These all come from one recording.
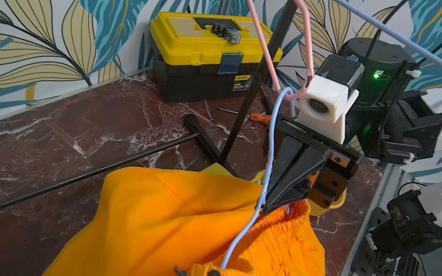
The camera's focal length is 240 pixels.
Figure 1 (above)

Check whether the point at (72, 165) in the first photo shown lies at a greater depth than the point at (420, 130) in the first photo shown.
Yep.
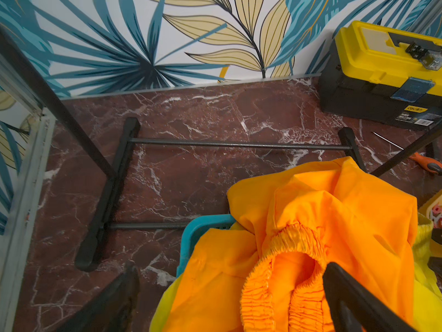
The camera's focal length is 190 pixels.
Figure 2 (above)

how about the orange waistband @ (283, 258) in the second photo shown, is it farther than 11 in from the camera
Nope.
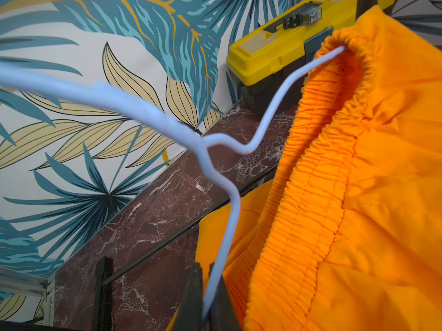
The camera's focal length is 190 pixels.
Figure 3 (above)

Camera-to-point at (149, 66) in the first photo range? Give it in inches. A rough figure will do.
The camera is 31 in from the point at (149, 66) in the first photo.
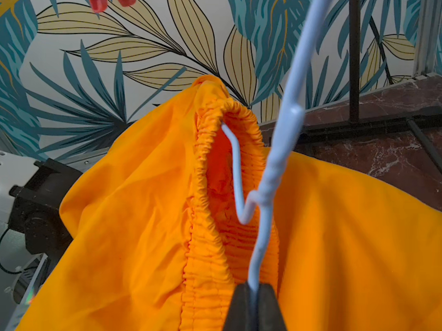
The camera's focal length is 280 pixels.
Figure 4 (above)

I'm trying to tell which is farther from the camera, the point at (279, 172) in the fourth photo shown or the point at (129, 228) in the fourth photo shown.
The point at (129, 228) in the fourth photo shown is more distant.
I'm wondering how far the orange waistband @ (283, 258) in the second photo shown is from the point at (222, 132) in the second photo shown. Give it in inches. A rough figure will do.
Looks like 13 in.
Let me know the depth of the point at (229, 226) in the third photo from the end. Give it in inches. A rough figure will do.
The depth is 11 in.
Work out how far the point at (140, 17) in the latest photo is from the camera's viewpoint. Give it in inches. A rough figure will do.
Approximately 22 in.
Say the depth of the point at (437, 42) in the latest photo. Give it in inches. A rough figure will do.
Roughly 23 in.
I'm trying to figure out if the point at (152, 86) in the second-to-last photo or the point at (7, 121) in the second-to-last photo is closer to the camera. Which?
The point at (7, 121) in the second-to-last photo is in front.
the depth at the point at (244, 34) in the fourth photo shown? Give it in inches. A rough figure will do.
Close to 23 in.
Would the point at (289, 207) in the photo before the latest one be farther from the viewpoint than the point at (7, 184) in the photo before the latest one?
Nope.
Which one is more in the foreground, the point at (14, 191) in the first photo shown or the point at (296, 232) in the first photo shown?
That would be the point at (296, 232) in the first photo shown.
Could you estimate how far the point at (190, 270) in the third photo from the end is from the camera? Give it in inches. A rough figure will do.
The camera is 9 in from the point at (190, 270) in the third photo from the end.
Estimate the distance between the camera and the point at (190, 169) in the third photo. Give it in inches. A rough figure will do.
Estimated at 22 in.
